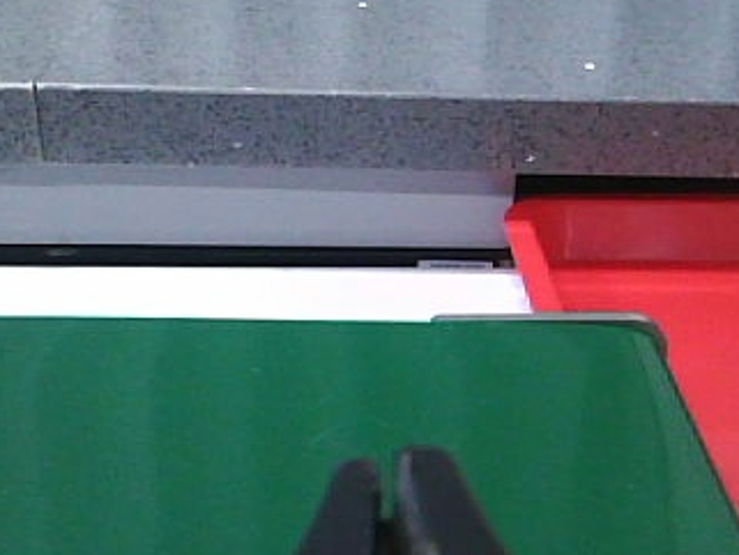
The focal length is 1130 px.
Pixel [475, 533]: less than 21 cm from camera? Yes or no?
yes
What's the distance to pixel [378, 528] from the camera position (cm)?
about 9.7 cm
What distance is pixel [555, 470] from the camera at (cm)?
about 31.1 cm
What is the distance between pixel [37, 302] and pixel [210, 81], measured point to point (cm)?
about 12.9 cm
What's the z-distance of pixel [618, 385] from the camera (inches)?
about 13.7 in
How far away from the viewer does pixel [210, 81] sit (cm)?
about 51.7 cm
